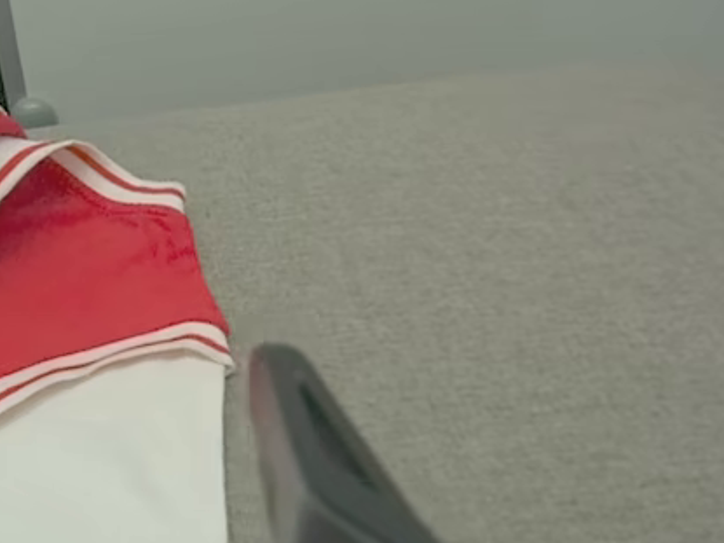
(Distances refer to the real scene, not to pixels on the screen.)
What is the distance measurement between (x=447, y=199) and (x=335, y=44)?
38.6 cm

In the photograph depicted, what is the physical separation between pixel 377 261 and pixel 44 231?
0.396 feet

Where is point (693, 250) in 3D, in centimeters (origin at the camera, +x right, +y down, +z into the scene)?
(10.8, -0.6, 33.7)

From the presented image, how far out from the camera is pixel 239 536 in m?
0.219

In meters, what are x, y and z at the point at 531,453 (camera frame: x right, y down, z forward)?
(0.044, 0.050, 0.254)

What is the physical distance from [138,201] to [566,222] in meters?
0.155

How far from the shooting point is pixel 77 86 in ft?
2.210

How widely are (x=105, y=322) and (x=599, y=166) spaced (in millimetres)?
213

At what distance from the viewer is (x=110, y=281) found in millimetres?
282

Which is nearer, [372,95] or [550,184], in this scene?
[550,184]

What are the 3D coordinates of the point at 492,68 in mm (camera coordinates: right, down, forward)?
(96, -160, 746)

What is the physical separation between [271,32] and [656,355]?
1.556 ft

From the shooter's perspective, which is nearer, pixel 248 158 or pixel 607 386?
pixel 607 386

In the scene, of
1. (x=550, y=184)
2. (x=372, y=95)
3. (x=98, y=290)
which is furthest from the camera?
(x=372, y=95)

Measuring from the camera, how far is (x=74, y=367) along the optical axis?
0.245 m

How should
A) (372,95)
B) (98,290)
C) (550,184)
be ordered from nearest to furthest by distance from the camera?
(98,290) → (550,184) → (372,95)

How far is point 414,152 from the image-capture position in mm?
384

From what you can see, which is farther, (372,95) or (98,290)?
(372,95)

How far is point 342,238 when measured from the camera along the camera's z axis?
32.8 cm

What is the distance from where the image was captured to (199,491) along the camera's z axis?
0.734 ft

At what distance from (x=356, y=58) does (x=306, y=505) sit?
65.8 cm

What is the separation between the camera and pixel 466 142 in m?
0.394

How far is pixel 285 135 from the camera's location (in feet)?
1.310
